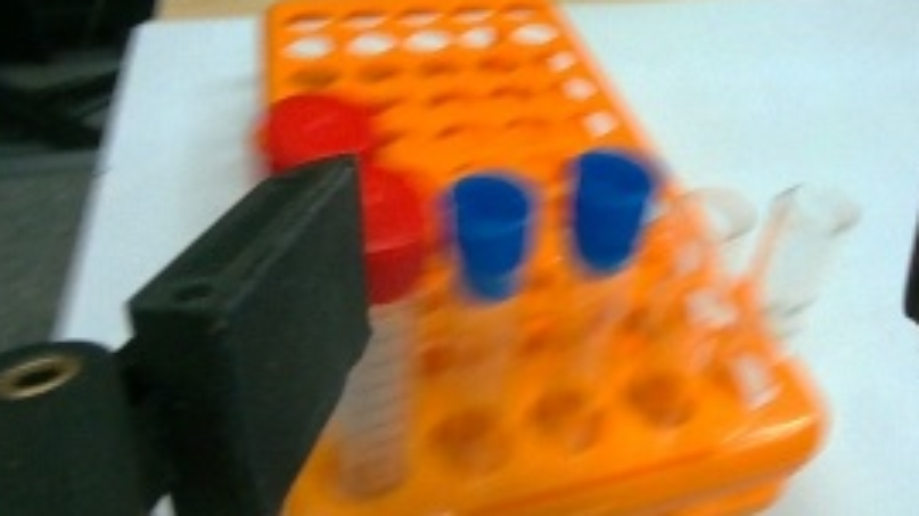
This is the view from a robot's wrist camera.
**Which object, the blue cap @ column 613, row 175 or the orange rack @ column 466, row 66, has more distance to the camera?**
That would be the orange rack.

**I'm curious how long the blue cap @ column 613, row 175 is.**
I'd say 2.2cm.

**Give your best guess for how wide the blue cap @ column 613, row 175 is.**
The blue cap @ column 613, row 175: about 1.2cm.

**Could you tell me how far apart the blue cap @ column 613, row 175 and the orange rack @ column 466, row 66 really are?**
~17.0cm

